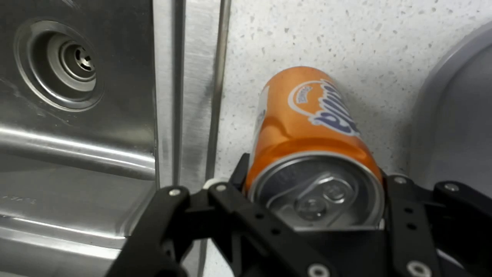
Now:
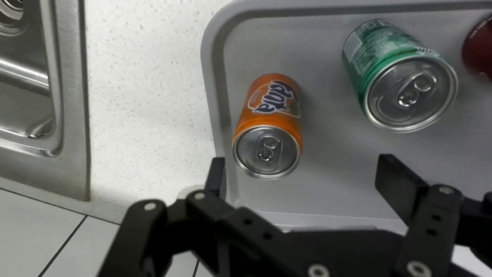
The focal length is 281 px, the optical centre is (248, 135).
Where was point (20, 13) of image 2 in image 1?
[91, 83]
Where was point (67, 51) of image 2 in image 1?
[190, 129]
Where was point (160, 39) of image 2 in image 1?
hidden
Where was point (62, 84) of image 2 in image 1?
[177, 172]
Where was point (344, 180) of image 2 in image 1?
out of view
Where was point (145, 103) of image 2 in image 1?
hidden
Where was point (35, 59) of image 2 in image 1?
[109, 134]
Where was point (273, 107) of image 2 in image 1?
moved
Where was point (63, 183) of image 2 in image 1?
out of view
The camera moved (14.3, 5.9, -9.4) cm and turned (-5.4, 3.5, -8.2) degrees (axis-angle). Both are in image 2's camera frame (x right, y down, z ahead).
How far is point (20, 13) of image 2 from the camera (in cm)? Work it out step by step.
In image 1: (91, 83)
Lens distortion: small
Without the rotation = (91, 83) rotated by (5.4, -3.5, 8.2) degrees = (75, 28)
Parallax in x = 75 - 20 = 55 px
Pixels from centre = 75 - 248 = -173 px
Depth = (focal length × move right - pixels from centre × move ahead) / parallax = (281 × 14.3 - (-173) × (-9.4)) / 55 = (4018.3 - 1626.2) / 55 = 2392.1 / 55 = 43.5 cm
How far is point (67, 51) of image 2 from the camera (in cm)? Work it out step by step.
In image 1: (190, 129)
Lens distortion: small
Without the rotation = (190, 129) rotated by (5.4, -3.5, 8.2) degrees = (175, 92)
Parallax in x = 175 - 67 = 108 px
Pixels from centre = 175 - 248 = -73 px
Depth = (focal length × move right - pixels from centre × move ahead) / parallax = (281 × 14.3 - (-73) × (-9.4)) / 108 = (4018.3 - 686.2) / 108 = 3332.1 / 108 = 30.9 cm
